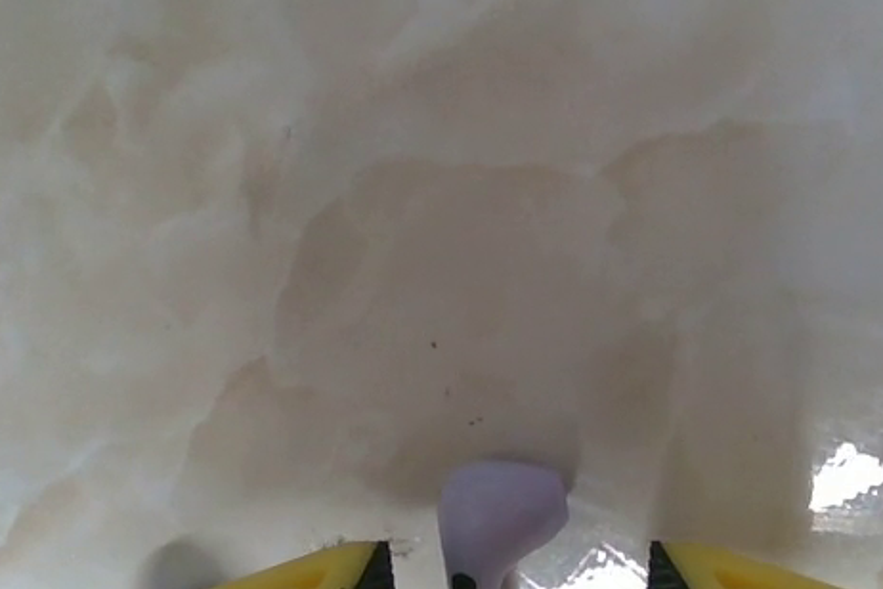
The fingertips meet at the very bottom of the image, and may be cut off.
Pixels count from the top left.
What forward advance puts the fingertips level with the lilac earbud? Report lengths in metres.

0.006 meters

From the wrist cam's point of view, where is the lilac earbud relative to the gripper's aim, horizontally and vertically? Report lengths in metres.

left by 0.003 meters; up by 0.005 meters

